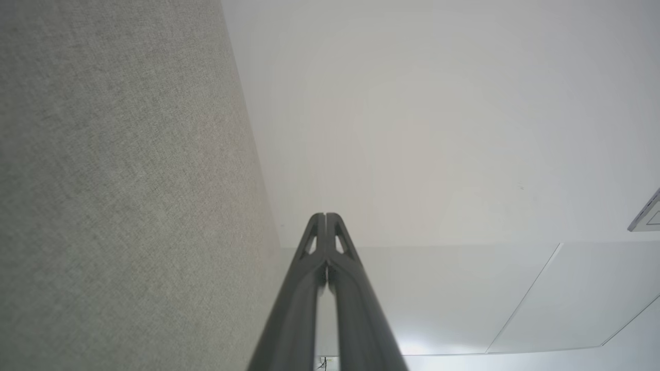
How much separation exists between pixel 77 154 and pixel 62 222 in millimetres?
34

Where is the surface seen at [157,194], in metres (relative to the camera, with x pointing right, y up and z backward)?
(-0.121, -0.012, -0.177)

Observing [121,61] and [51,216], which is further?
[121,61]

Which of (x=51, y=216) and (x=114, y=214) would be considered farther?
(x=114, y=214)

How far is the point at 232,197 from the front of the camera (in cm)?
29.7

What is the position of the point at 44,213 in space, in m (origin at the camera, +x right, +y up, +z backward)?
(-0.130, -0.017, -0.109)

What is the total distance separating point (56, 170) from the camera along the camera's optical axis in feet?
0.374

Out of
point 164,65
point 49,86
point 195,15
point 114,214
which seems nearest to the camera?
point 49,86

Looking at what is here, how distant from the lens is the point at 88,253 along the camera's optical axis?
0.128 m

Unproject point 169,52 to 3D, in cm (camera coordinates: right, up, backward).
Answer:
(-12.6, 9.9, -19.7)

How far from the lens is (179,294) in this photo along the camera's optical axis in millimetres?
196

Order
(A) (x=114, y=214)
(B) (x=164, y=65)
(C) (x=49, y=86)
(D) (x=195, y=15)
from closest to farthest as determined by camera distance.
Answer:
(C) (x=49, y=86) < (A) (x=114, y=214) < (B) (x=164, y=65) < (D) (x=195, y=15)

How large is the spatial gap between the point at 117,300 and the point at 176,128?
0.411 feet

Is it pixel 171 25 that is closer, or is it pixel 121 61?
pixel 121 61

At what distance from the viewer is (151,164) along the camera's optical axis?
17.2cm

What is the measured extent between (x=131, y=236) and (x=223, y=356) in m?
0.188

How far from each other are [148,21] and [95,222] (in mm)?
143

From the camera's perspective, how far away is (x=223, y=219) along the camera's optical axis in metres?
0.268

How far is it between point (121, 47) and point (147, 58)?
0.022 m

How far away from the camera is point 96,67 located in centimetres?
13.5

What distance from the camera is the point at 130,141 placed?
0.156 m

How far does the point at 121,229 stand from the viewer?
0.486 ft

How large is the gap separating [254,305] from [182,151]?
25.1 cm
